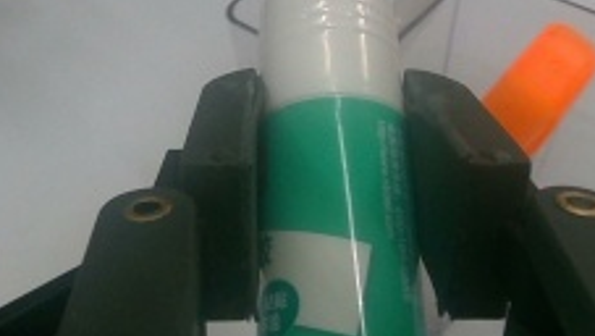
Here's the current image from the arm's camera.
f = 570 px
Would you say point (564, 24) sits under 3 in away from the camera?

nope

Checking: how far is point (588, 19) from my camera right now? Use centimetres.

15 cm

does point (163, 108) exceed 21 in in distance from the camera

nope

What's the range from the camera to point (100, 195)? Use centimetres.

25 cm

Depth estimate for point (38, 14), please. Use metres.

0.33 m

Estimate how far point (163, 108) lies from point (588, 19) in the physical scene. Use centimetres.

19 cm

